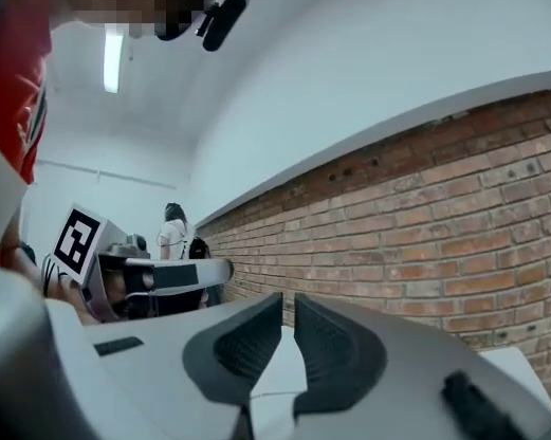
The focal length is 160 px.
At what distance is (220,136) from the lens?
1.676m

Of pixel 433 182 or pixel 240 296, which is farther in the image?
pixel 240 296

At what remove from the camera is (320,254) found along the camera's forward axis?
696 mm

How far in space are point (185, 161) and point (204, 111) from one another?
38.16 inches

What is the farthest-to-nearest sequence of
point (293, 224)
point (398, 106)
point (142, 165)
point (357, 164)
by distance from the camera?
point (142, 165) > point (293, 224) > point (357, 164) > point (398, 106)

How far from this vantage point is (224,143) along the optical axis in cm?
150.5

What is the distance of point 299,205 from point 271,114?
628mm

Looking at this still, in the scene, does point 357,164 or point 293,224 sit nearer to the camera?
point 357,164

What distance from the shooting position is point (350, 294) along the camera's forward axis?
559 millimetres

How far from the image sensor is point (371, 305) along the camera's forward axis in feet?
1.605

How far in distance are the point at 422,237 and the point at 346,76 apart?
726 millimetres

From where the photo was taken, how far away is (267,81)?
1044mm

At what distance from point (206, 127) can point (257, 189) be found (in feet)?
7.445

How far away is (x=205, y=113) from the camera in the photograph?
2.271 meters

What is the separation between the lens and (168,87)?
1697 millimetres

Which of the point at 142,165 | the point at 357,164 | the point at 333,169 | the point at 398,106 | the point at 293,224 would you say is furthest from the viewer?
the point at 142,165

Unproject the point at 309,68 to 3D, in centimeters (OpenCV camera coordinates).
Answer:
(18.3, -88.4, 69.6)

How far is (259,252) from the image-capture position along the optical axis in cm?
106.4

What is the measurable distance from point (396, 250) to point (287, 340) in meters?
0.508

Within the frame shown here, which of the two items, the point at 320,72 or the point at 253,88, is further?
the point at 253,88

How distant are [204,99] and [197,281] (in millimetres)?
2852

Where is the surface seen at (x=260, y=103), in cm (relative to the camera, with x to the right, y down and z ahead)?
(-12.5, -89.6, 105.6)

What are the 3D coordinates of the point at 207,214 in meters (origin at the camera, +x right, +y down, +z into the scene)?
(-0.698, -0.058, 1.584)
